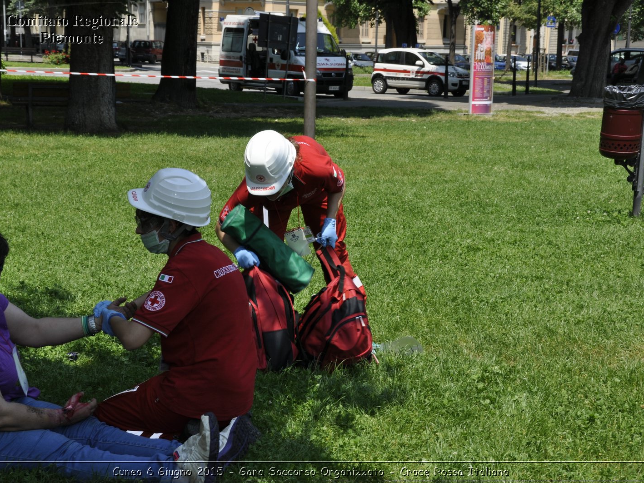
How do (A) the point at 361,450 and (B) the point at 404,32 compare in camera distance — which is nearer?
(A) the point at 361,450

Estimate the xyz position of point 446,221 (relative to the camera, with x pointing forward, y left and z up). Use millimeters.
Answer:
(7970, -1355, 223)

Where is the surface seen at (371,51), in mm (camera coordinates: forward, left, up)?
(65699, -4506, 17178)

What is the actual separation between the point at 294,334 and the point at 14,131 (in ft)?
37.1

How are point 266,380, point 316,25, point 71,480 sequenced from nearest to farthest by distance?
point 71,480
point 266,380
point 316,25

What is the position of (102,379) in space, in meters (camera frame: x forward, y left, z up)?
(4.17, 1.26, -0.80)

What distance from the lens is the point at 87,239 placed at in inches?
274

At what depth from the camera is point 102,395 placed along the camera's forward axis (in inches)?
158

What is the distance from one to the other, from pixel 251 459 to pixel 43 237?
442 cm

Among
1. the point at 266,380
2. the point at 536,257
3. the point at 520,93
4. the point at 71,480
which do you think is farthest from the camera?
the point at 520,93

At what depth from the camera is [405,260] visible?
6586mm

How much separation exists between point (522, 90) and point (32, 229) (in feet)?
92.8

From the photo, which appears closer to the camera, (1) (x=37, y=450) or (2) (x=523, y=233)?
(1) (x=37, y=450)

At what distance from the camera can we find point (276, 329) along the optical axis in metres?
4.10

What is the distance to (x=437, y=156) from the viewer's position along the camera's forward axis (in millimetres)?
12390

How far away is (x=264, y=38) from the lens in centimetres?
2321

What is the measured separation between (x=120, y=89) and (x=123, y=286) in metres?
13.8

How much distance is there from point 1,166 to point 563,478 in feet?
30.1

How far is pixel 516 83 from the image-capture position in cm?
3222

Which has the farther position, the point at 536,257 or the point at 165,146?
the point at 165,146

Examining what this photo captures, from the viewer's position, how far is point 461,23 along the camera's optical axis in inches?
2900

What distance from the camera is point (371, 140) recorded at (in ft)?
47.1

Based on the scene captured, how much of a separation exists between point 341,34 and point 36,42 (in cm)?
2728
